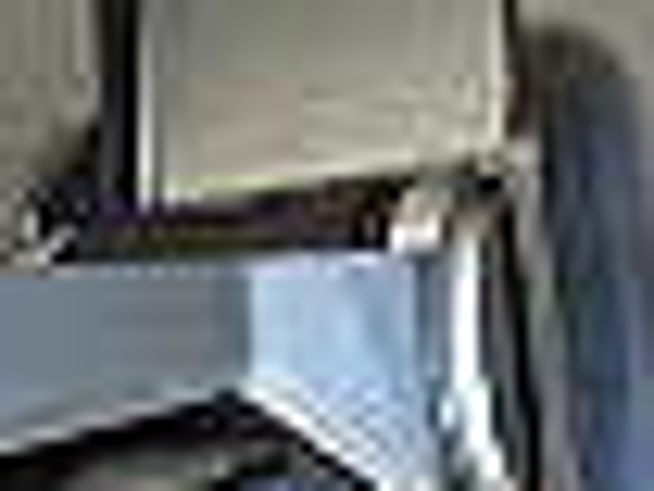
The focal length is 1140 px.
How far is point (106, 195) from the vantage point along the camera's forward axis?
1.683 feet

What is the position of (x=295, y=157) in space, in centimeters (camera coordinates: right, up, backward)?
(-1.3, 3.8, -49.1)

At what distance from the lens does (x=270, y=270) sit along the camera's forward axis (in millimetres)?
280

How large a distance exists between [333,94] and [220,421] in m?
0.235

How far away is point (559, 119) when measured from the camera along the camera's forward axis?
383 mm

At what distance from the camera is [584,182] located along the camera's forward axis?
377mm

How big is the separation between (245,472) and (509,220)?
141 mm

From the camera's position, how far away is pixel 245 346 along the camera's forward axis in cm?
26.0

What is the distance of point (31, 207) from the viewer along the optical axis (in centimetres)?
51.5

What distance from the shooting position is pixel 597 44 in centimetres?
40.0

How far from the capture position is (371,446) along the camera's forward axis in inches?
12.06

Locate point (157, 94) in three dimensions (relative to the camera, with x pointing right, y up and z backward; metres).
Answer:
(-0.078, 0.070, -0.529)

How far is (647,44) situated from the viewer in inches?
15.50

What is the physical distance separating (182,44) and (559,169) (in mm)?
222

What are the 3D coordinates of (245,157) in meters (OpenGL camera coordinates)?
(-0.036, 0.039, -0.502)
